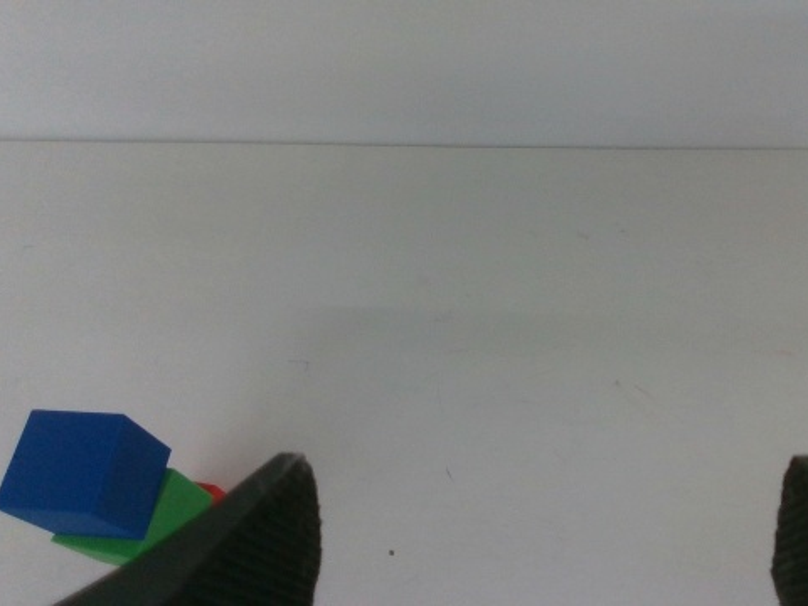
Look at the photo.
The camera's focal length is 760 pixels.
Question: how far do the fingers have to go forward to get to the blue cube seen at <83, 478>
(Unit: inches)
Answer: The approach depth from the fingertips to the blue cube seen at <83, 478> is about 8.7 in.

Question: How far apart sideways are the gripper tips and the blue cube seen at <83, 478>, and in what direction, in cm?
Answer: Measured sideways from the fingers, the position of the blue cube seen at <83, 478> is 21.6 cm left.

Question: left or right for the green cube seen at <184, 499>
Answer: The side of the gripper that the green cube seen at <184, 499> is on is the left.

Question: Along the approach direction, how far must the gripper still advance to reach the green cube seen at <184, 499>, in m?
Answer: Depth-wise, along the approach, the green cube seen at <184, 499> lies in front of the fingers by 0.261 m.

